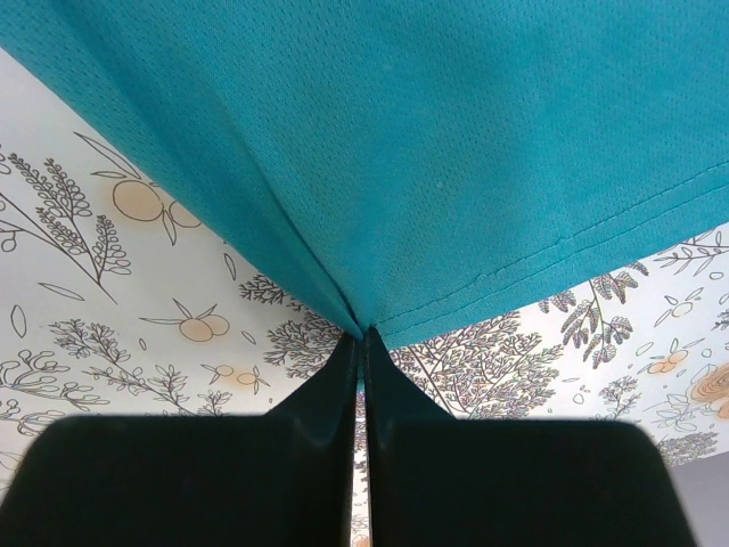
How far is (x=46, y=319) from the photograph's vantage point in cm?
12.5

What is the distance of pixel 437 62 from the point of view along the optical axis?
92 mm

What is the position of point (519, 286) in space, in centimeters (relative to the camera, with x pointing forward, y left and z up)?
(14.0, -4.9, -0.3)

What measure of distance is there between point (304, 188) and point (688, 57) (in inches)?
3.56

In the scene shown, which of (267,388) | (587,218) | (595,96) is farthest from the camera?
(267,388)

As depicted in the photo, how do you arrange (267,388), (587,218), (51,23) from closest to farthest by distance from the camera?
(51,23) < (587,218) < (267,388)

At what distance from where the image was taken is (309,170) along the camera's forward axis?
0.105 m

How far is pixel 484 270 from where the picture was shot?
0.134 meters

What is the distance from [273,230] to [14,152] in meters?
0.056

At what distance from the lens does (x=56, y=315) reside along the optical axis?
12.5 centimetres

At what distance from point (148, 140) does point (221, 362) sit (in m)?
0.081

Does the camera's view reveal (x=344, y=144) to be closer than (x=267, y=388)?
Yes

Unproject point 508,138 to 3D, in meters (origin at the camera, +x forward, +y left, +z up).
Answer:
(0.106, -0.034, 0.033)

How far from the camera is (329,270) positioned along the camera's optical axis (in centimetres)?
12.4

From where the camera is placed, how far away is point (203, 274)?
0.122 m

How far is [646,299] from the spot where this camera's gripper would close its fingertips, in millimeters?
104

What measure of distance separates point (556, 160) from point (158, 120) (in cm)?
9.3

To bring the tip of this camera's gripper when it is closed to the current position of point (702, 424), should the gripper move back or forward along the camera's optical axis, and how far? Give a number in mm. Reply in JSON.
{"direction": "forward", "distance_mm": 103}

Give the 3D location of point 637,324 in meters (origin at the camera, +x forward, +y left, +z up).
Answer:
(0.171, -0.105, -0.018)

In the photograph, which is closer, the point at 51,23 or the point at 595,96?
the point at 51,23

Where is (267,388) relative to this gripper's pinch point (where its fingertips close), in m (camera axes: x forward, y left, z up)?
(0.015, 0.035, -0.021)

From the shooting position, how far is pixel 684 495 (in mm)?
305

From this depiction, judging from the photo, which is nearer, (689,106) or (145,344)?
(689,106)

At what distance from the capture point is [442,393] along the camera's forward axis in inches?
7.29

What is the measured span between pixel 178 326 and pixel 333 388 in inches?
2.58

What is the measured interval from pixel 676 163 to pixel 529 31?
0.059 metres

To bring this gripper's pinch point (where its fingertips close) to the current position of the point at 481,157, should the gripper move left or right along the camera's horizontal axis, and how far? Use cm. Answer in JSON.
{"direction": "right", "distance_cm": 3.0}
